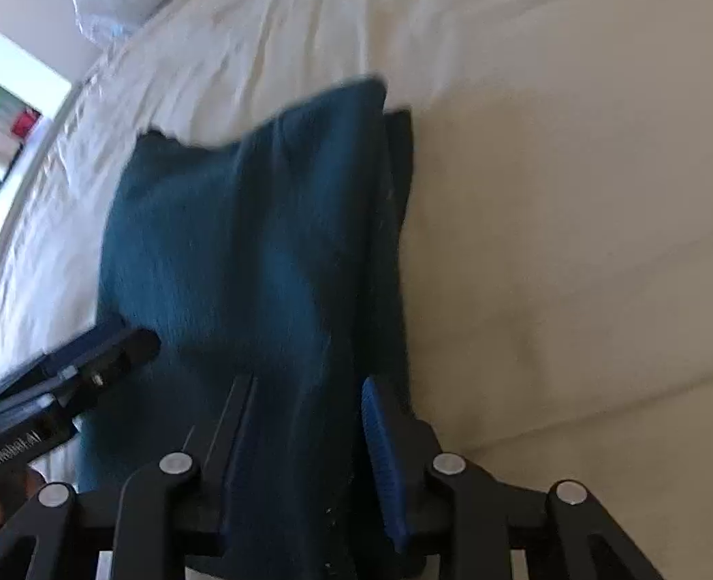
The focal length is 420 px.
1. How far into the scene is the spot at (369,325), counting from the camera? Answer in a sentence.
The camera sees the spot at (369,325) at a depth of 16.9 centimeters.
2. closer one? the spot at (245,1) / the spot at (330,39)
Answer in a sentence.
The nearer to the camera, of the spot at (245,1) and the spot at (330,39), is the spot at (330,39).
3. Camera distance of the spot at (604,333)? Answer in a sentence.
The spot at (604,333) sits 13.6 centimeters from the camera.
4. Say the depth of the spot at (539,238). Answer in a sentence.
From the lens, the spot at (539,238) is about 16.5 centimeters away.
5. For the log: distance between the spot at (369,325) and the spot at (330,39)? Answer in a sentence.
Between the spot at (369,325) and the spot at (330,39), the distance is 28.3 centimeters.
